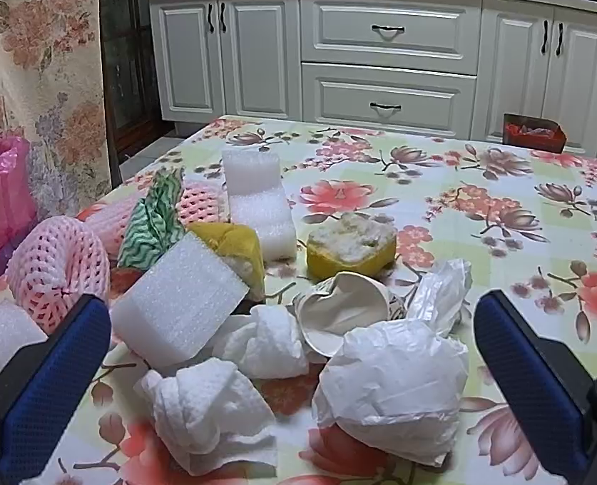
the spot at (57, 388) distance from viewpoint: 0.084 metres
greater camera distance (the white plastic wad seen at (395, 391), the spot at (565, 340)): the spot at (565, 340)
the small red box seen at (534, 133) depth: 1.416 metres
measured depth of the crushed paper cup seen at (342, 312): 0.253 metres
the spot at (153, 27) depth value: 1.827 metres
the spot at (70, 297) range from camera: 0.265 metres
